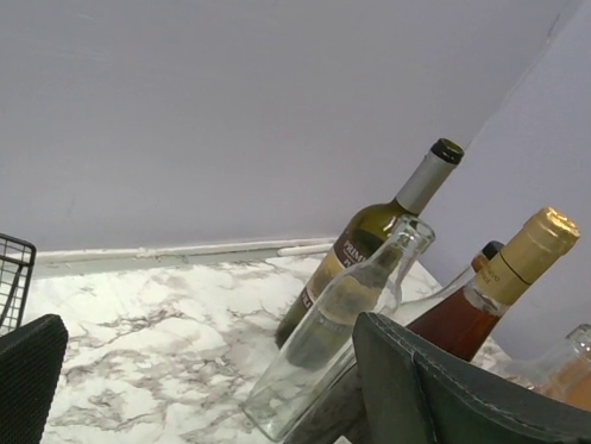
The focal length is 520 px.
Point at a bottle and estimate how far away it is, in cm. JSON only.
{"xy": [366, 232], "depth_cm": 50.6}
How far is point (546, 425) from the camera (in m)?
0.070
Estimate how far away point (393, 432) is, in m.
0.119
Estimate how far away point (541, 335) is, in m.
0.815
